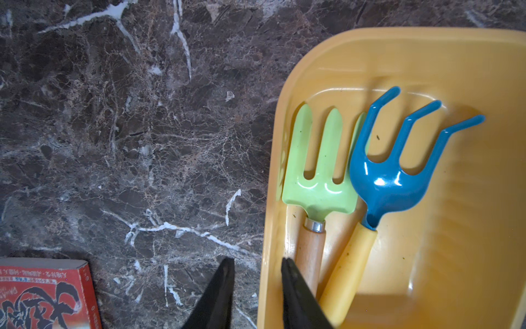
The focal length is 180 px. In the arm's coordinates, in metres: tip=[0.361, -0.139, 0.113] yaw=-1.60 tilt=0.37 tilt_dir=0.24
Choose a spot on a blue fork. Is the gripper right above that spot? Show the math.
Blue fork: at (391, 191)
Spot straight below the gripper: (261, 240)
Gap right in the picture ≈ 0.111 m
Gap up in the picture ≈ 0.020 m
Picture right, in the arm's axes = (cos(yaw), sin(yaw)) = (cos(-1.60), sin(-1.60)) = (-0.029, -1.000)
Picture up, in the arm's axes = (-sin(yaw), cos(yaw)) = (1.000, -0.029)
Move = gap right · picture right + gap up · picture up = 0.111 · (-0.029, -1.000) + 0.020 · (1.000, -0.029) = (0.017, -0.112) m
Goal = tip + move = (0.361, -0.139) + (0.017, -0.112) = (0.378, -0.251) m
Length of the move = √(0.017² + (-0.112)²) = 0.113 m
Lined up (within 0.02 m)? 0.113 ≥ 0.02, so no
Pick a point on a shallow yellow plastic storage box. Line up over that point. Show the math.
Shallow yellow plastic storage box: at (444, 275)
Spot straight below the gripper: (261, 240)
Gap right in the picture ≈ 0.157 m
Gap up in the picture ≈ -0.048 m
Picture right, in the arm's axes = (cos(yaw), sin(yaw)) = (cos(-1.60), sin(-1.60)) = (-0.029, -1.000)
Picture up, in the arm's axes = (-sin(yaw), cos(yaw)) = (1.000, -0.029)
Move = gap right · picture right + gap up · picture up = 0.157 · (-0.029, -1.000) + (-0.048) · (1.000, -0.029) = (-0.053, -0.156) m
Goal = tip + move = (0.361, -0.139) + (-0.053, -0.156) = (0.308, -0.295) m
Length of the move = √((-0.053)² + (-0.156)²) = 0.165 m
Lined up before the move (within 0.02 m)? 0.165 ≥ 0.02, so no
